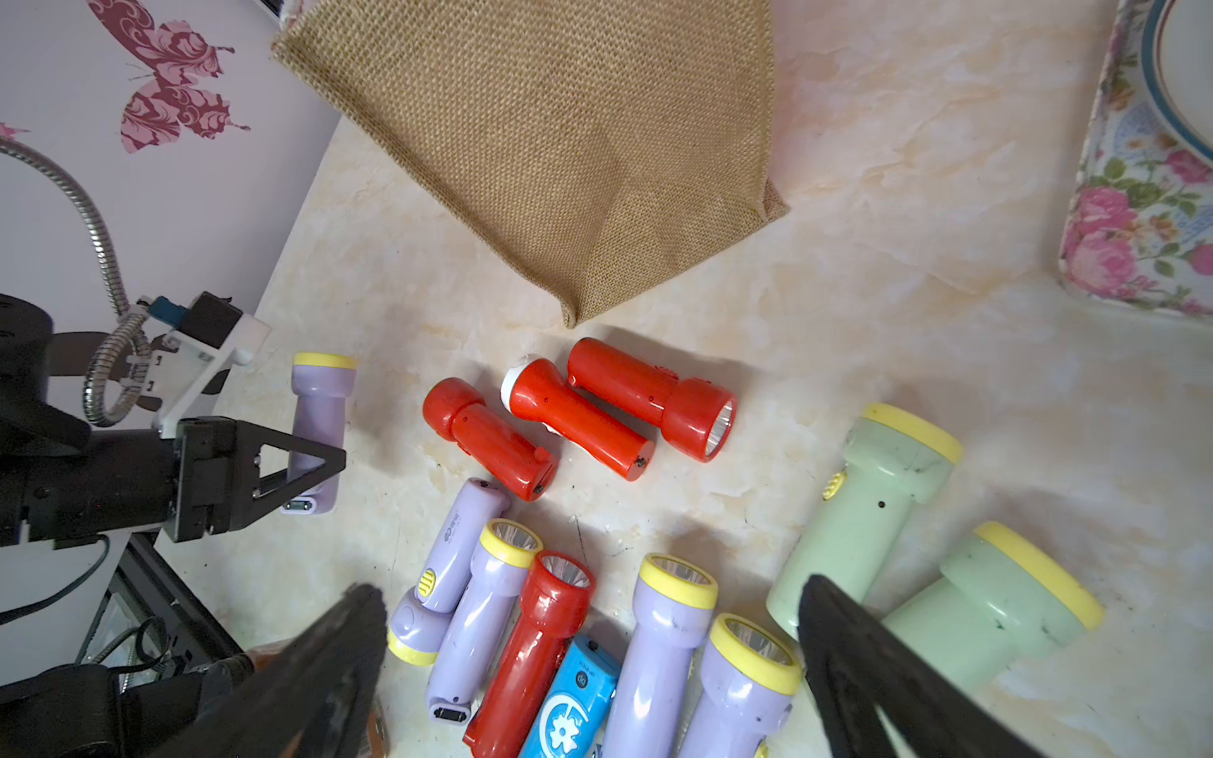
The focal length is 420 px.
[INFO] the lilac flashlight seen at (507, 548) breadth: 3.6cm.
